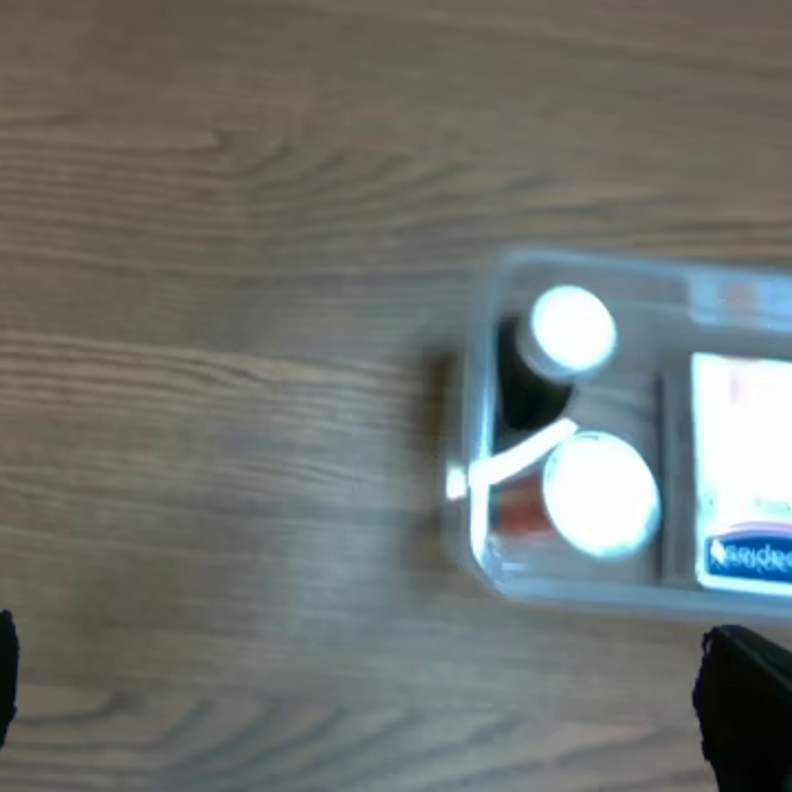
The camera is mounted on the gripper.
Input: For grasp planning: is the width of the white cap @ x=599, y=482 more than 1.4 cm? Return a boolean.
Output: True
Input: Without touching the camera, which way should the white cap @ x=599, y=482 be moved sideways so that it's centred horizontally in the frame?
Output: left
